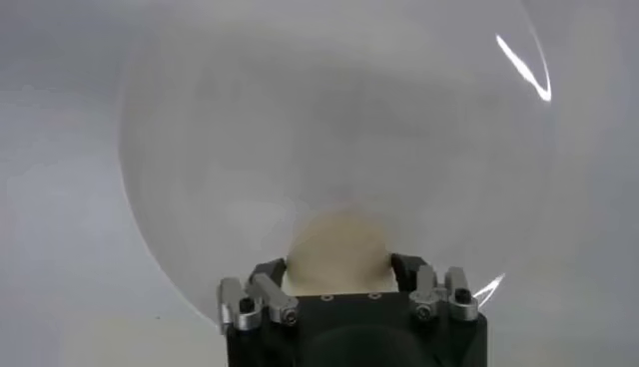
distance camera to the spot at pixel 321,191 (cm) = 25.0
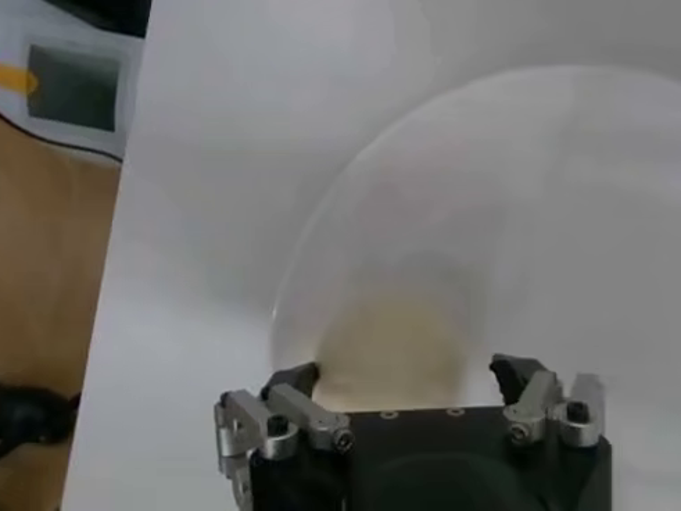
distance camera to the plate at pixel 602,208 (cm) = 23.8
